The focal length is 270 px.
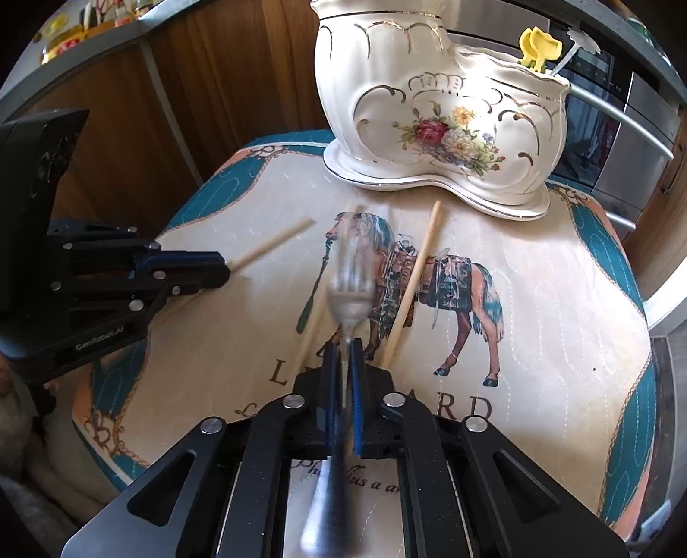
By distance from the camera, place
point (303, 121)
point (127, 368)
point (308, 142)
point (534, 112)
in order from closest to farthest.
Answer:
point (534, 112), point (127, 368), point (308, 142), point (303, 121)

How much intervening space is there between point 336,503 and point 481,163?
0.195 metres

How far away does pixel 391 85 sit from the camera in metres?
0.115

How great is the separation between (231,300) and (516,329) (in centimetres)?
17.0

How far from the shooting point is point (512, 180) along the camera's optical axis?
0.432 feet

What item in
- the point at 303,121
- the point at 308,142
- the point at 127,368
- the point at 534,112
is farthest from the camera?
the point at 303,121

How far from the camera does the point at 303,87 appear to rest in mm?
344

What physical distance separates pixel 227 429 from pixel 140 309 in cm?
8.2

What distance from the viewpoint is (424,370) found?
121 millimetres

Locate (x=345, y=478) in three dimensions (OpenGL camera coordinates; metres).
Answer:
(0.001, -0.089, -0.094)

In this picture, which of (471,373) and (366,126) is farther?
(366,126)

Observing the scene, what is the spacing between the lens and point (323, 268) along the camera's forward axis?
6.40 inches

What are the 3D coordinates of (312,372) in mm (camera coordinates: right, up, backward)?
(-12, -36, -98)

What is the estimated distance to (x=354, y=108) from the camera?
0.437 feet

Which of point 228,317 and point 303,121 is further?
point 303,121

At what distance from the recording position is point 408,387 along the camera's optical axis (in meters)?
0.117

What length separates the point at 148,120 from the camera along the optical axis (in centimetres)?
34.1

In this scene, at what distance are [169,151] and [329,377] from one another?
57.7 cm

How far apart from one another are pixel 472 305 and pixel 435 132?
10.5 centimetres

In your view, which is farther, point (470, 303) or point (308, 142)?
point (308, 142)

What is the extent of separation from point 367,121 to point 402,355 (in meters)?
0.134

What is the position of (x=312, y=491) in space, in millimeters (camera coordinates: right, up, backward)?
(-14, -95, -91)

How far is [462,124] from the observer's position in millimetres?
123
